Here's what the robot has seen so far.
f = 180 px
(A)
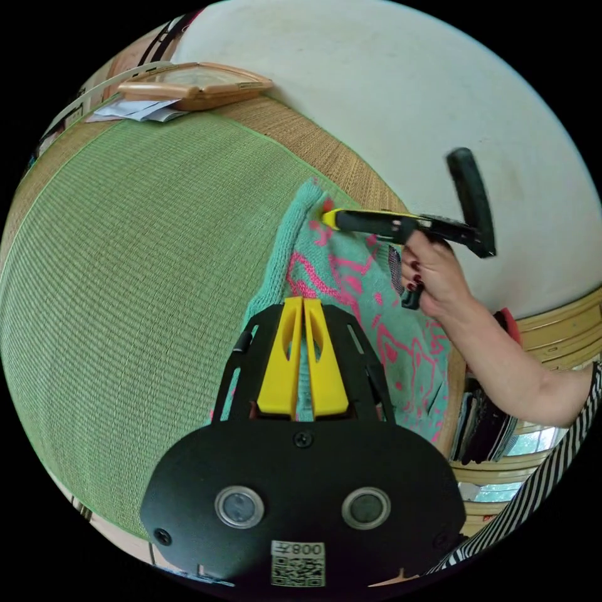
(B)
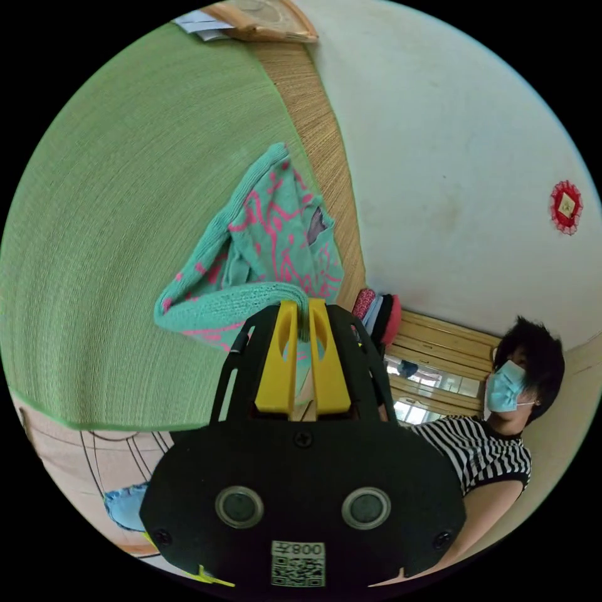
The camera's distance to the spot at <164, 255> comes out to nine inches.
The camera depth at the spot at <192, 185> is nine inches.
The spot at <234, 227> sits eleven inches from the camera.
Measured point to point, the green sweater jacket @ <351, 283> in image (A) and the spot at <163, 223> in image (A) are eleven inches apart.
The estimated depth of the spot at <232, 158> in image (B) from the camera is ten inches.
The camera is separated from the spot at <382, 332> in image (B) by forty-eight inches.
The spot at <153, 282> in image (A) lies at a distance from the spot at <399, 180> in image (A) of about thirty-one inches.
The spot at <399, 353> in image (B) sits sixty-one inches from the camera.
